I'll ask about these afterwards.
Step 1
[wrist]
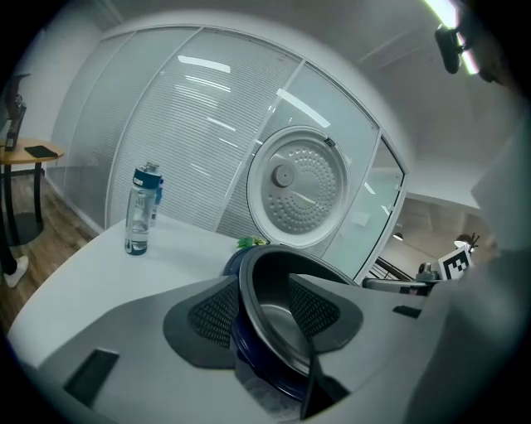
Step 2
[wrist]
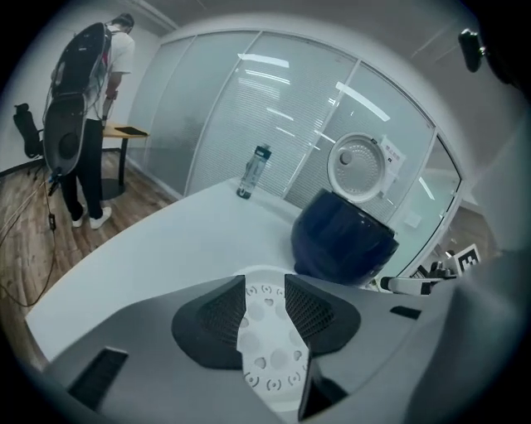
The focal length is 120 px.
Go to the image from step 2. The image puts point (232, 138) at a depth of 1.110m.
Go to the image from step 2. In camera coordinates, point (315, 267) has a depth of 0.272m.
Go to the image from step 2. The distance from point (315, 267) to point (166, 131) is 2.110m.
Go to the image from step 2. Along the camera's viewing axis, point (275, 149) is 1.059m out.
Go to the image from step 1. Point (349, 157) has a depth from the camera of 0.988m.
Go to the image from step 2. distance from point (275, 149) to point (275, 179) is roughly 0.283m
